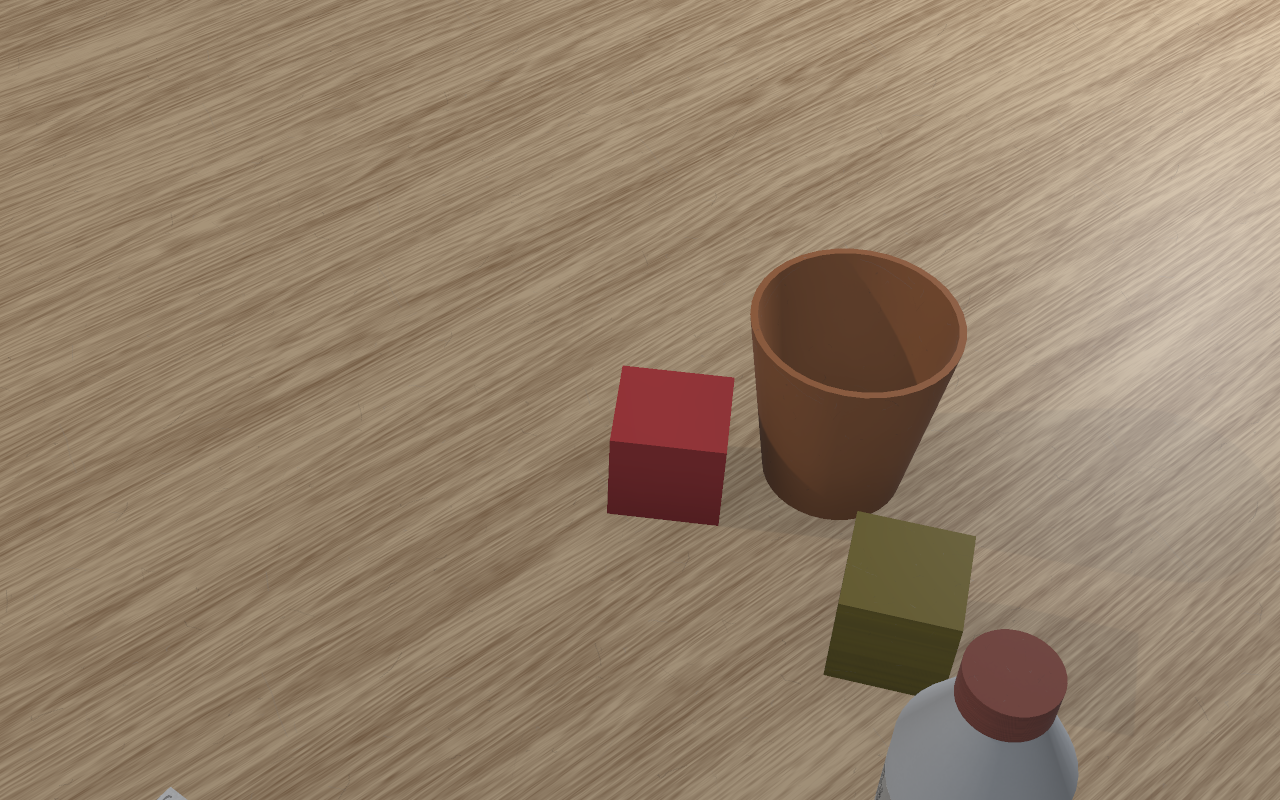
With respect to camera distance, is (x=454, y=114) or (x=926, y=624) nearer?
(x=926, y=624)

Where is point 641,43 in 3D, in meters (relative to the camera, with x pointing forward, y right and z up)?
(0.928, 0.001, 0.202)

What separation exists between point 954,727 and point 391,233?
432 millimetres

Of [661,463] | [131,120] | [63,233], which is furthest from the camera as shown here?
[131,120]

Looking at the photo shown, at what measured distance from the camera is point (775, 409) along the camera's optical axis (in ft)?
2.144

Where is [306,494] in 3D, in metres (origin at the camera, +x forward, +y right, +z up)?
(0.690, -0.140, -0.040)

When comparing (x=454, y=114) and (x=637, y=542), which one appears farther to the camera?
(x=454, y=114)

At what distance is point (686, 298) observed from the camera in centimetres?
78.3

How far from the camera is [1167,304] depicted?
0.794 m

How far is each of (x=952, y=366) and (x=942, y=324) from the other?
37mm

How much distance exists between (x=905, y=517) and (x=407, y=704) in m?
0.223

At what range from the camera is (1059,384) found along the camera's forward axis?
0.753m

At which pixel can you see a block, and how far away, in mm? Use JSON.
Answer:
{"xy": [669, 445], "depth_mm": 656}

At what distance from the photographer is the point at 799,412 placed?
2.101 feet

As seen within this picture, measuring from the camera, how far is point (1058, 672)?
0.467 metres

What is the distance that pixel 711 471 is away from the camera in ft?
2.174

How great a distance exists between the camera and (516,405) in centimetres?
73.0

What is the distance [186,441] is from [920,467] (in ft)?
1.043

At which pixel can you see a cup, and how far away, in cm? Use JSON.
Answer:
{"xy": [849, 347], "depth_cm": 70.5}
